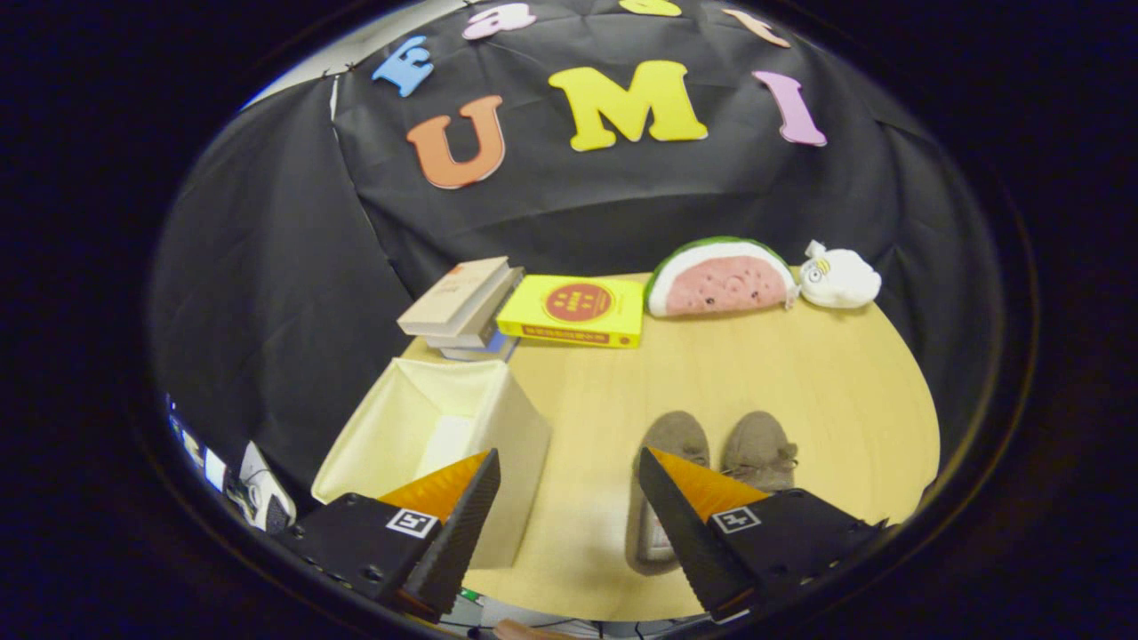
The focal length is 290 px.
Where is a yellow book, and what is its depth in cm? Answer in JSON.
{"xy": [563, 308], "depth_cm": 53.4}
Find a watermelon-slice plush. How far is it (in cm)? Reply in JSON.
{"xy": [725, 274], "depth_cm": 45.9}
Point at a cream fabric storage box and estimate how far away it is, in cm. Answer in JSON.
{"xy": [440, 412], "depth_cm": 40.5}
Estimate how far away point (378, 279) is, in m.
0.853
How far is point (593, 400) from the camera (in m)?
0.416
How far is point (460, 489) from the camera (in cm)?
9.2
